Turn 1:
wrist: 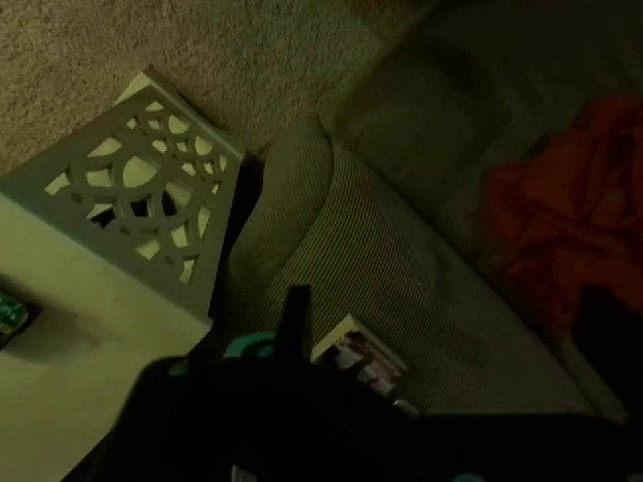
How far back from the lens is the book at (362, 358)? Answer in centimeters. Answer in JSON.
{"result_cm": 59.0}
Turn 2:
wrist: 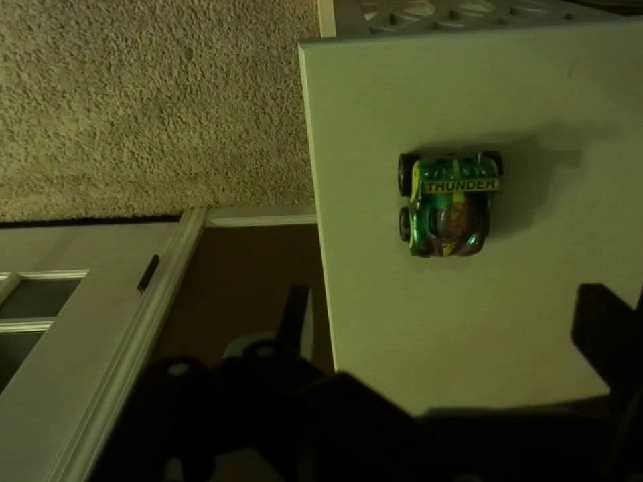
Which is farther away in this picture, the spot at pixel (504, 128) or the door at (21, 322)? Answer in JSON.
{"result": "door at (21, 322)"}
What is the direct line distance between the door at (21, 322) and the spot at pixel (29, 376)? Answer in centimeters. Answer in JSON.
{"result_cm": 17.5}
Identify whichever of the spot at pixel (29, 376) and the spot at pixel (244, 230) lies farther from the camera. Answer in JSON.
{"result": "spot at pixel (244, 230)"}
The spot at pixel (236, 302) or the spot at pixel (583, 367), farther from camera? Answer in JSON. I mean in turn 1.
{"result": "spot at pixel (583, 367)"}
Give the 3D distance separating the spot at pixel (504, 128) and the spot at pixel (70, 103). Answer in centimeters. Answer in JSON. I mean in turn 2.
{"result_cm": 102.1}
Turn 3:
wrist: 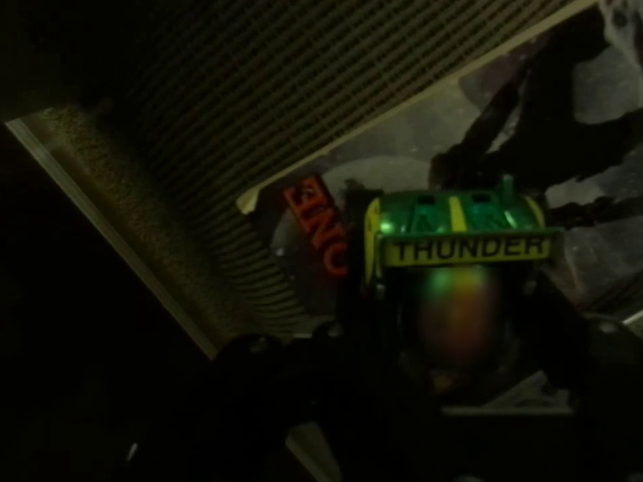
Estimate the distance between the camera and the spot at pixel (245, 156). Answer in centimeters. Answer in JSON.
{"result_cm": 21.2}
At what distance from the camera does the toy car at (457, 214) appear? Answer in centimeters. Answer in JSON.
{"result_cm": 14.5}
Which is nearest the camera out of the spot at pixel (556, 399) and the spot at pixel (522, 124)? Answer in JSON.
{"result": "spot at pixel (522, 124)"}
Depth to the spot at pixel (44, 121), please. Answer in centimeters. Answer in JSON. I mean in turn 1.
{"result_cm": 113.5}
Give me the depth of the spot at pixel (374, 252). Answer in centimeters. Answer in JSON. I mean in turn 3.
{"result_cm": 14.7}
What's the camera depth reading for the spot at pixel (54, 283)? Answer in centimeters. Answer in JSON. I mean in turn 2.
{"result_cm": 104.3}
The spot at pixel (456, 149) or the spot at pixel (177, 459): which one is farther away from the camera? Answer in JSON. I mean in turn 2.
{"result": "spot at pixel (456, 149)"}
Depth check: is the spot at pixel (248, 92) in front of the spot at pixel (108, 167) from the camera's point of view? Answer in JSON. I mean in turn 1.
{"result": false}
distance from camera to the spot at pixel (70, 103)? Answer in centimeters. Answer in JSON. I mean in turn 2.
{"result_cm": 107.6}
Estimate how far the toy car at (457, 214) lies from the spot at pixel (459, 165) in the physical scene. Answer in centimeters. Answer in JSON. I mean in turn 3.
{"result_cm": 3.2}
